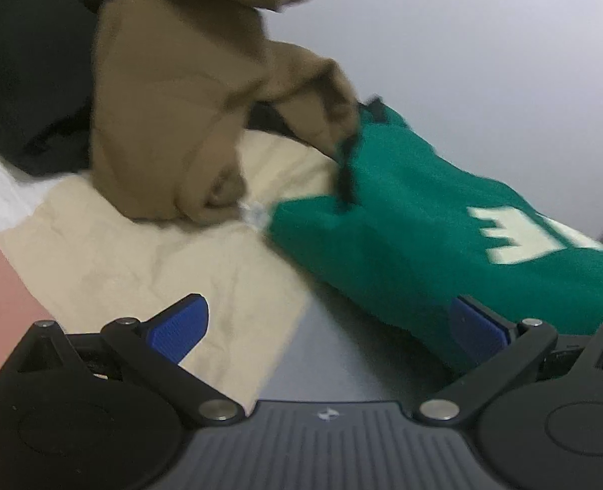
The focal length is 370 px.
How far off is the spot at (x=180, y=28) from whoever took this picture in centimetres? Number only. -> 30.3
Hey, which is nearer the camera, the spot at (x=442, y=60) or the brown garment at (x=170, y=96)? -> brown garment at (x=170, y=96)
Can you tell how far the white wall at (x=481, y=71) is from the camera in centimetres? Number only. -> 131.2
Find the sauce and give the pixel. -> No sauce visible
